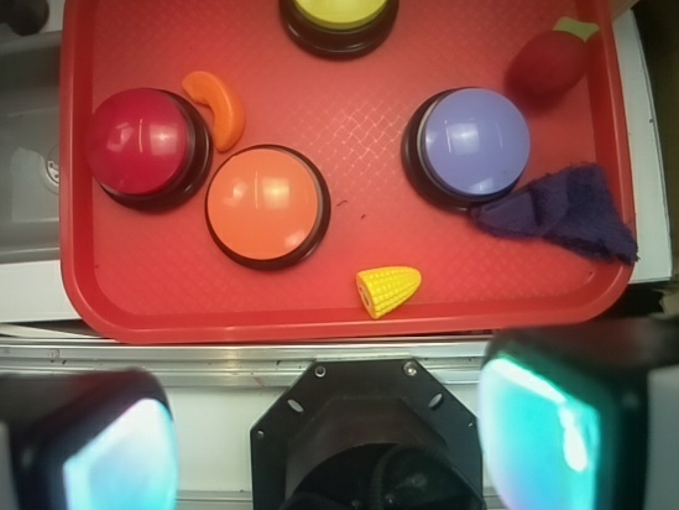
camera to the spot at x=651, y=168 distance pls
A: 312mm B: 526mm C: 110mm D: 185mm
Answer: A
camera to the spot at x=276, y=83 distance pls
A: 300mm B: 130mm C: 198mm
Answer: A
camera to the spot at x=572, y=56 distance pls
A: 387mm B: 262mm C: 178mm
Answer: B
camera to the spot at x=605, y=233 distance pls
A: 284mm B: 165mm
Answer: A
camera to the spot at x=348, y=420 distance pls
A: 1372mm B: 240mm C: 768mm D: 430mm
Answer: B
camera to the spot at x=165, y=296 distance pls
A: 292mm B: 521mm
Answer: A
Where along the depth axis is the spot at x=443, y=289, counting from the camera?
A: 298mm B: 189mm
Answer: A
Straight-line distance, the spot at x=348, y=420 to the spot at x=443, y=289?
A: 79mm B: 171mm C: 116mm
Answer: C
